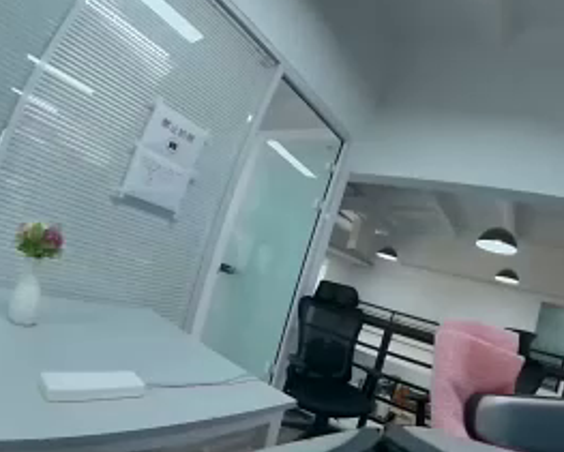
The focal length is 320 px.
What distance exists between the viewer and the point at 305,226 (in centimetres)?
273.2

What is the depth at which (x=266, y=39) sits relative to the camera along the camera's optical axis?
2.04 m

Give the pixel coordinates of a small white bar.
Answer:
[95,388]

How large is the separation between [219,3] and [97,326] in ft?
5.74

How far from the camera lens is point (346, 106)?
2762mm

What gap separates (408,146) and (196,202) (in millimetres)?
1818

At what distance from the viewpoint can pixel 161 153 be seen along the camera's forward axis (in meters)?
1.72

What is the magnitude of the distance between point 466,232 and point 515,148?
11.041 feet

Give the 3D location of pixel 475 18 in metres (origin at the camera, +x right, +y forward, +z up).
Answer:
(1.537, 2.300, 1.924)

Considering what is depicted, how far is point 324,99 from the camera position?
256.4 centimetres

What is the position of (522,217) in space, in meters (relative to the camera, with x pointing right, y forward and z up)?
(3.854, 4.319, 0.248)

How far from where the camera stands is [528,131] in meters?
2.02

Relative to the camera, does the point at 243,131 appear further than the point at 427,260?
No

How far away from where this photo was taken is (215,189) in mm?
1989

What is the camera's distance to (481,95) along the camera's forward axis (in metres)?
2.39

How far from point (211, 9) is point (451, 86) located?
6.898ft

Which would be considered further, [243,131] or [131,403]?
[243,131]
